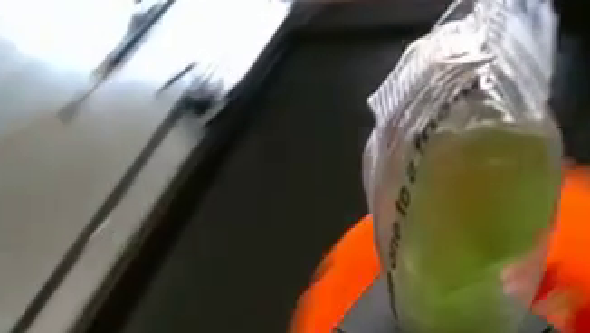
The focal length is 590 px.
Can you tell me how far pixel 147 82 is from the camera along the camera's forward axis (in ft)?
8.97

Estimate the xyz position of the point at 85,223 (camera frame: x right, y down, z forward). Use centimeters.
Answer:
(-73.0, 20.3, 212.9)

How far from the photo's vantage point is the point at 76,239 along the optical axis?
2.08 m

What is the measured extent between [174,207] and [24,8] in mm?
3832

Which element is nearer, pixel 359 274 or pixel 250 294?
pixel 359 274

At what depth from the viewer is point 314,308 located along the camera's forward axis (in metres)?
0.30

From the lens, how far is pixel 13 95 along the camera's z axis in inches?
123.16

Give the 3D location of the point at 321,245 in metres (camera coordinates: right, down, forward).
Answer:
(0.024, 0.069, 0.507)

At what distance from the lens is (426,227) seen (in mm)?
63

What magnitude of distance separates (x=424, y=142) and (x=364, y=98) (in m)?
0.58

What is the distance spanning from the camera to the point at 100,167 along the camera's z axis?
2361 mm

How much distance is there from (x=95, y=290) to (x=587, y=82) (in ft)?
1.63

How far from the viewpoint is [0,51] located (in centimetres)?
361.6

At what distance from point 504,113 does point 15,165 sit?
2.82 m

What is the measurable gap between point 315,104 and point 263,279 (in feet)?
0.75

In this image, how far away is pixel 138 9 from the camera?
3177 millimetres

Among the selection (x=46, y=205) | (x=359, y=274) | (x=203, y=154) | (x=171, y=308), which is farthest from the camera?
(x=46, y=205)

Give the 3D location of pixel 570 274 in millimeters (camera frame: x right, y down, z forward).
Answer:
(149, 58, 302)

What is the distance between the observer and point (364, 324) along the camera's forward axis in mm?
74

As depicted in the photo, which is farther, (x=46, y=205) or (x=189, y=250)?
(x=46, y=205)

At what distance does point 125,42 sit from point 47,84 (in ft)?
1.44

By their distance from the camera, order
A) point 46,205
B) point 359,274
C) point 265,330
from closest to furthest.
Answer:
point 359,274 < point 265,330 < point 46,205
